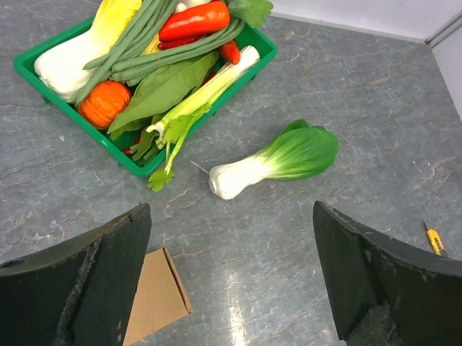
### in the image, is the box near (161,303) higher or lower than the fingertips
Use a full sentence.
The box near (161,303) is lower in the image.

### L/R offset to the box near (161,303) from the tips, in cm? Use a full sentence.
With respect to the gripper tips, the lateral displacement of the box near (161,303) is 9.0 centimetres left.

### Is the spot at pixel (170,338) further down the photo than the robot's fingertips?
Yes.

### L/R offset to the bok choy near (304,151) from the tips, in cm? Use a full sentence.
With respect to the gripper tips, the lateral displacement of the bok choy near (304,151) is 12.0 centimetres right.

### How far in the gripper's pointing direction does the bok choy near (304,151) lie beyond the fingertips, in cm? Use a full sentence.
Along the gripper's pointing direction, the bok choy near (304,151) lies ahead of the fingertips by 25.6 centimetres.

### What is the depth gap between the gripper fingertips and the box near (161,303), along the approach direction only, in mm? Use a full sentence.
The fingertips would come level with the box near (161,303) after a forward move of 23 millimetres.

